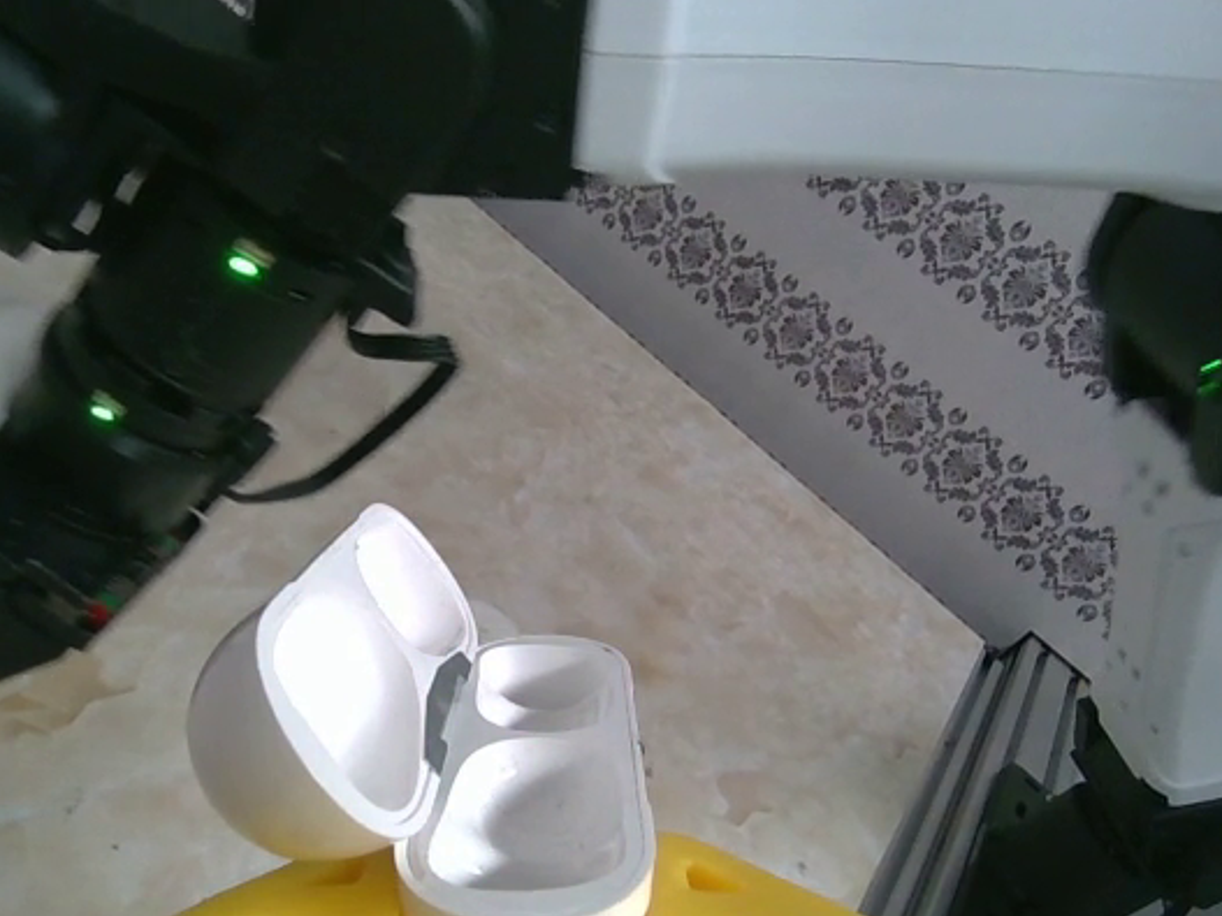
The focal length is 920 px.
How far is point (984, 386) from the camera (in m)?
0.720
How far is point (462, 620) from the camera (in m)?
0.112
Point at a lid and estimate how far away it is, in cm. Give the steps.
Location: (325, 673)
Edge pixels: (263, 609), (434, 798)
Apparent size = √((434 − 263)² + (798 − 609)²) = 255 px
Physical size ≈ 2.2 cm
Depth = focal length × physical size ÷ apparent size = 920 × 2.2 ÷ 255 = 7.9 cm
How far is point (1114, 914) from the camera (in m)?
0.451
